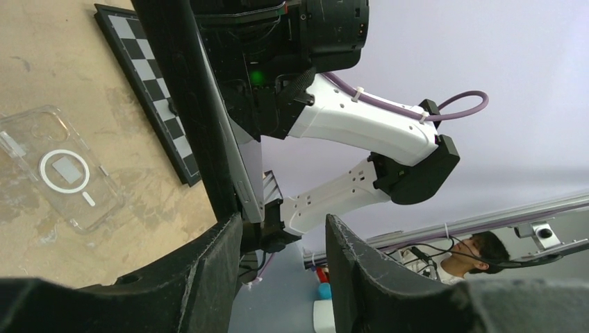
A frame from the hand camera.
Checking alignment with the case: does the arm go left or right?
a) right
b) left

b

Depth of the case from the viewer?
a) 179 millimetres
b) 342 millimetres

b

